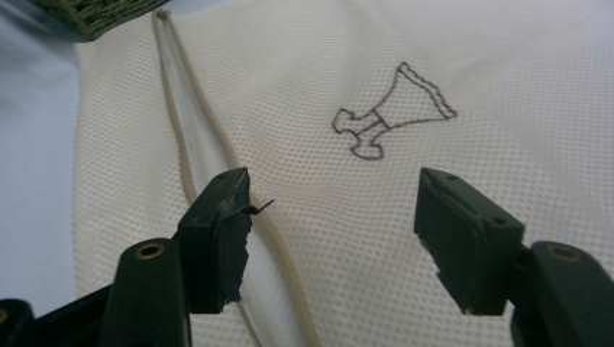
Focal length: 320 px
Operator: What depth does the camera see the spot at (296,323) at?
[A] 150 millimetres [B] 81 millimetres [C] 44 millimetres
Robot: [A]
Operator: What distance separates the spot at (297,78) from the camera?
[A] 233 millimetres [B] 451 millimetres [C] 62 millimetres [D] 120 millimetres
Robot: [A]
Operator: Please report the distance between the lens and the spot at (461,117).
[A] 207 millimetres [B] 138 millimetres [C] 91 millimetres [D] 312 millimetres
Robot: [A]
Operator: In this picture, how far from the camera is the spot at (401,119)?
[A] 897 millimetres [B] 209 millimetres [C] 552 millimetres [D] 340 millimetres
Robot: [B]
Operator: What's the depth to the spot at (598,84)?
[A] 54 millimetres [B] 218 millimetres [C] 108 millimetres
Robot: [B]
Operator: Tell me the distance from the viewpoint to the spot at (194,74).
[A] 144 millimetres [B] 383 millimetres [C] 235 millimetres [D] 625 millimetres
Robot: [C]
